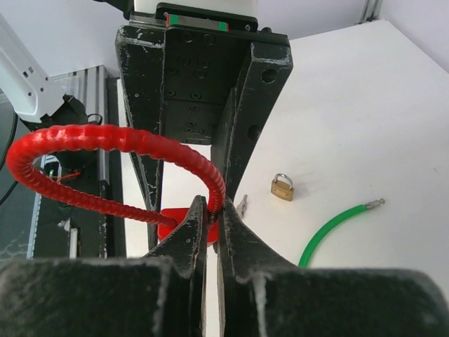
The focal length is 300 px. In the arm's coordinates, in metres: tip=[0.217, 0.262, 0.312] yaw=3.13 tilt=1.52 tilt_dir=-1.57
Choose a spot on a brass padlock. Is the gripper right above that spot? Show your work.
Brass padlock: at (281, 189)
Going straight down, the gripper lands at: (244, 317)
Gap right in the picture ≈ 0.069 m
Gap up in the picture ≈ 0.183 m
Picture right, in the arm's axes = (cos(yaw), sin(yaw)) = (cos(3.13), sin(3.13)) = (-1.000, 0.012)
Picture up, in the arm's axes = (-sin(yaw), cos(yaw)) = (-0.012, -1.000)
Move = gap right × picture right + gap up × picture up = 0.069 × (-1.000, 0.012) + 0.183 × (-0.012, -1.000) = (-0.071, -0.182) m
Goal = tip + move = (0.217, 0.262) + (-0.071, -0.182) = (0.146, 0.080) m
Distance to move = √((-0.071)² + (-0.182)²) = 0.195 m
Lined up (within 0.02 m)? 0.195 ≥ 0.02, so no
